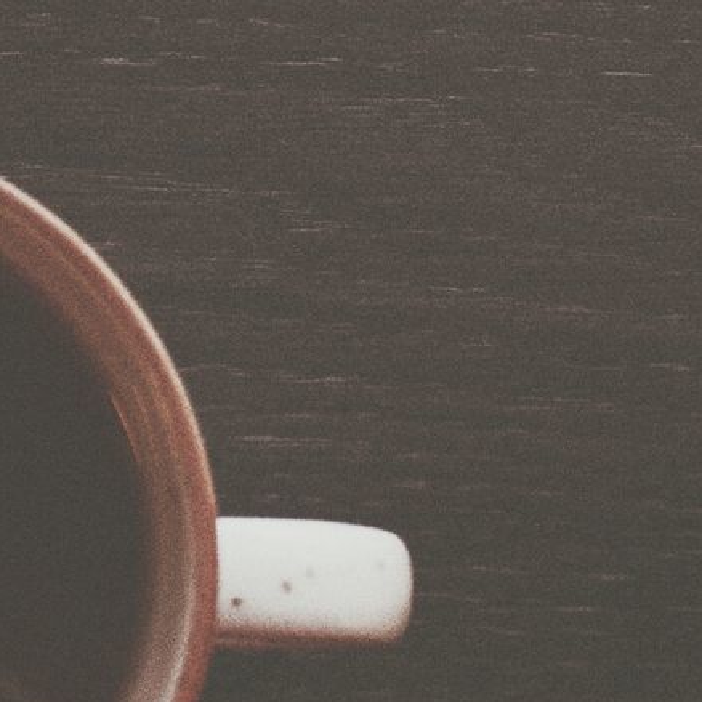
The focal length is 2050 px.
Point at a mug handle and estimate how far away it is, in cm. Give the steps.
Pixel: (311, 584)
Opposite edges: (220, 579), (409, 590)
Span in pixels = sqrt((409 - 220)**2 + (590 - 579)**2) = 189 px
Physical span ~ 1.9 cm
Depth = focal length * physical span / span in pixels = 2050 * 1.9 / 189 = 20.6 cm
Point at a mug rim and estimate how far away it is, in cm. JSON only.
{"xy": [52, 284], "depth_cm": 20.6}
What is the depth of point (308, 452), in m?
0.24
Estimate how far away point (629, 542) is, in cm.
24.9
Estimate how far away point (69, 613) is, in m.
0.23
